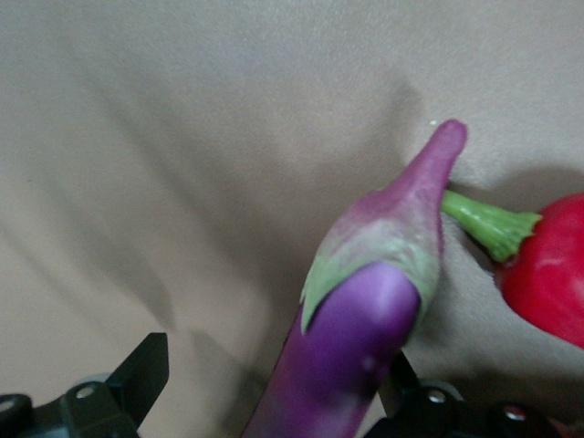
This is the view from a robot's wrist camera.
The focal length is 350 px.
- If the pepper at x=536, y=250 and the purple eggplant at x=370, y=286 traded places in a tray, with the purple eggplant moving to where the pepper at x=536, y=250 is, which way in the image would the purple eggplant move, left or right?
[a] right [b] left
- [a]
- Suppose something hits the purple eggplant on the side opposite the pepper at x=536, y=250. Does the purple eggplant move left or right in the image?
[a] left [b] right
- [b]
